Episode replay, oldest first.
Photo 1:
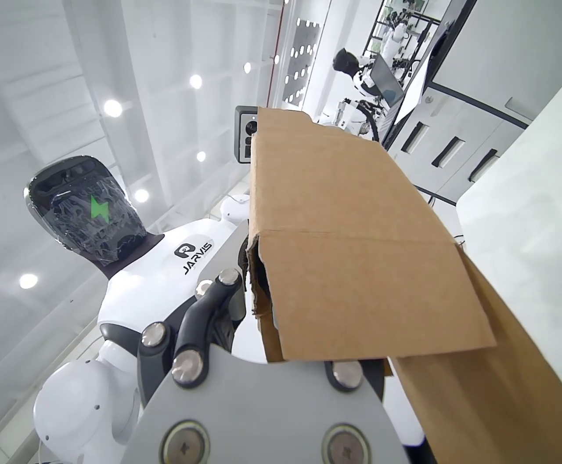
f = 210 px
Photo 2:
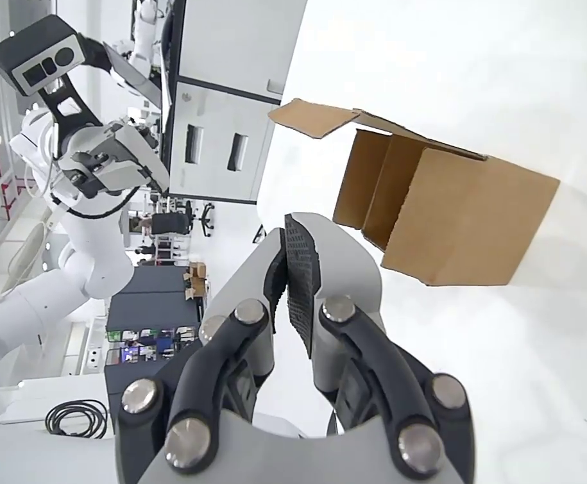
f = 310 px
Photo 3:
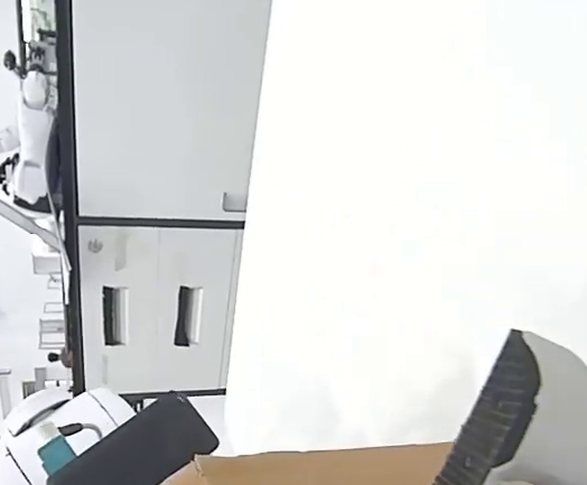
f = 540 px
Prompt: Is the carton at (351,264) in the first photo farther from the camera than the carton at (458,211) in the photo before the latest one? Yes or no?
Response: No

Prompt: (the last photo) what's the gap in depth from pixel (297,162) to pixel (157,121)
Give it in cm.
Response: 31.1

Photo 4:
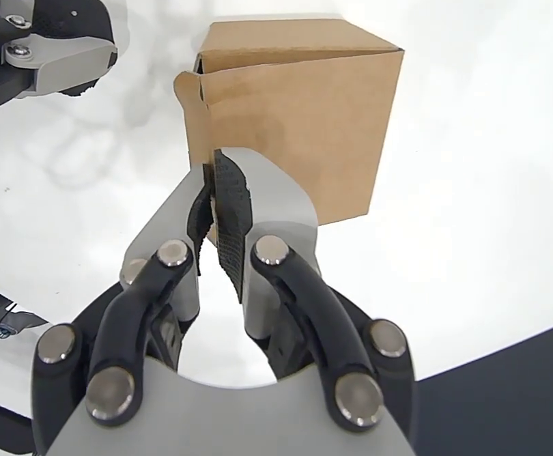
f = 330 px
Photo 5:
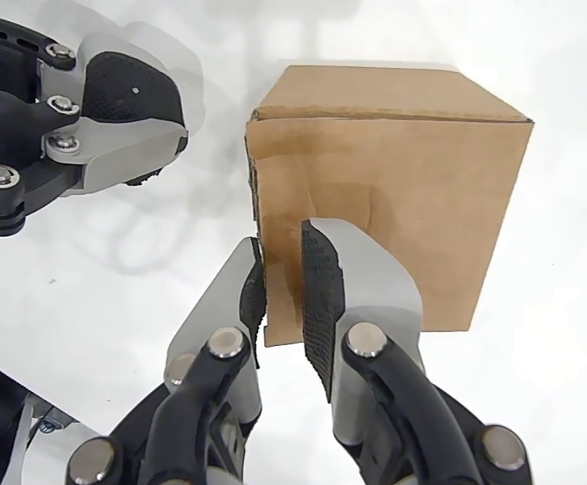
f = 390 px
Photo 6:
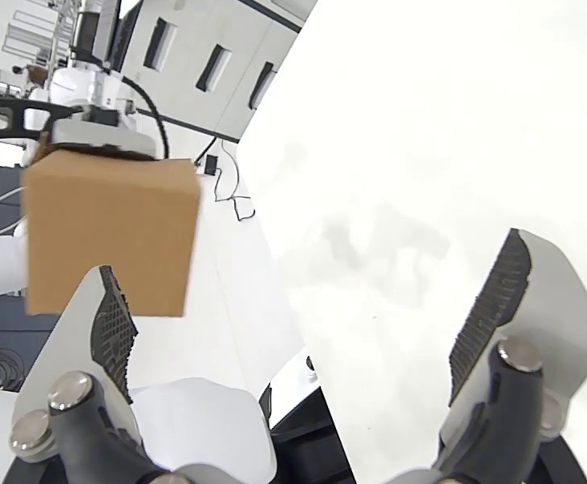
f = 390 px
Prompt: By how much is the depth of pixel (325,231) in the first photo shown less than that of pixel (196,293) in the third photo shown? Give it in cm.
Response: 87.1

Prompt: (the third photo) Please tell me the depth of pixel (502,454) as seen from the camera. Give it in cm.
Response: 8.1

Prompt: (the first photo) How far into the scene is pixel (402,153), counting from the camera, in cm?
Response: 80.9

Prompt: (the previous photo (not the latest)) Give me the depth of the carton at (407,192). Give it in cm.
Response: 11.7

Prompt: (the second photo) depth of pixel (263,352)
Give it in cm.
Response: 8.9

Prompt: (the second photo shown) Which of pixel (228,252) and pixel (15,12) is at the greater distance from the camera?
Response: pixel (15,12)

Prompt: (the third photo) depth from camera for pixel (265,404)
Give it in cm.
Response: 57.2

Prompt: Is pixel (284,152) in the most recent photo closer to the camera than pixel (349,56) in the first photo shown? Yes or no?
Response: Yes

